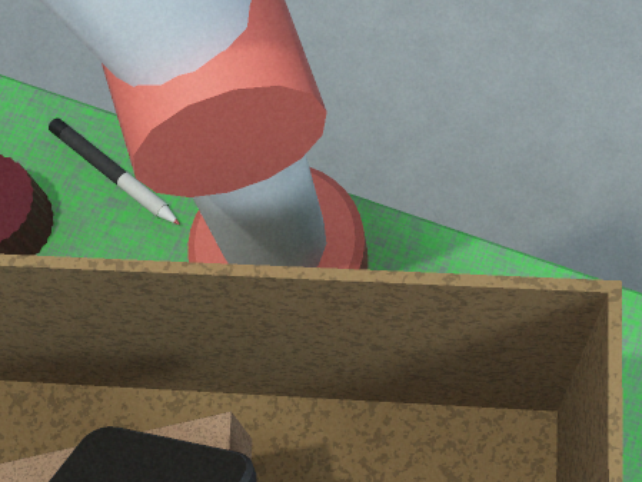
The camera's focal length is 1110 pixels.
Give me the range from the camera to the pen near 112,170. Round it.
The estimated depth of the pen near 112,170 from the camera is 56 centimetres.
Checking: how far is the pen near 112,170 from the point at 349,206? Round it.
The point at 349,206 lies at a distance from the pen near 112,170 of about 13 centimetres.
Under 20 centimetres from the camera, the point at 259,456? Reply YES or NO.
NO.
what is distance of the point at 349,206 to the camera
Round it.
Measured from the camera, the point at 349,206 is 51 centimetres away.
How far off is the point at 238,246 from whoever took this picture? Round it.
The point at 238,246 lies at roughly 45 centimetres from the camera.
